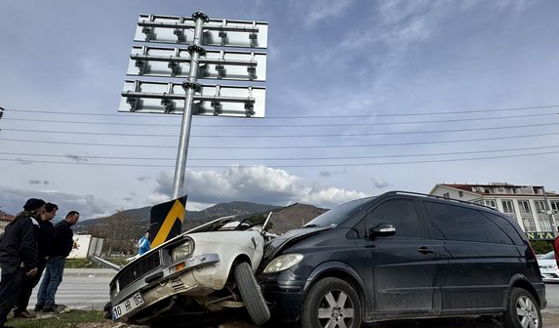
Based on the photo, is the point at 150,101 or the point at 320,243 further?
the point at 150,101

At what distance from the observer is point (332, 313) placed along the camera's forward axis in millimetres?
3370

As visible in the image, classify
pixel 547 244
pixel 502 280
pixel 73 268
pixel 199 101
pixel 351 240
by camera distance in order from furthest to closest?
pixel 547 244, pixel 73 268, pixel 199 101, pixel 502 280, pixel 351 240

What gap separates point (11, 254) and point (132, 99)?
3685 millimetres

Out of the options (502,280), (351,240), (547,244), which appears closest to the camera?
(351,240)

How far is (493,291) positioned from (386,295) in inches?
75.3

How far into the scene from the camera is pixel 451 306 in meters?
4.08

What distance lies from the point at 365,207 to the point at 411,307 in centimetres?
129

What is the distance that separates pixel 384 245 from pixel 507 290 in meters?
2.29

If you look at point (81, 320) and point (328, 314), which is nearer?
point (328, 314)

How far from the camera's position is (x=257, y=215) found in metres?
4.35

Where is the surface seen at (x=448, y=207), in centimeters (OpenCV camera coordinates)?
(255, 66, 479)

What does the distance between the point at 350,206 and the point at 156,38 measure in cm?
606

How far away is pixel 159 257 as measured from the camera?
130 inches

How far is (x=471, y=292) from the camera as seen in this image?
426cm

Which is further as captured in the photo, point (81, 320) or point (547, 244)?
point (547, 244)

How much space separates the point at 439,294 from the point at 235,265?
2.66 metres

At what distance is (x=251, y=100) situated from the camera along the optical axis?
7.08 m

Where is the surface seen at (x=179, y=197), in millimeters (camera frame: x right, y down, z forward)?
(-1708, 578, 5517)

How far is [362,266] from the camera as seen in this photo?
145 inches

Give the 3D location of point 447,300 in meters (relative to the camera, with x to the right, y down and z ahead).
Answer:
(2.16, 1.75, 4.07)

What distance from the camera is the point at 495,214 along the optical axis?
17.4 ft

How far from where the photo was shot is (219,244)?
127 inches
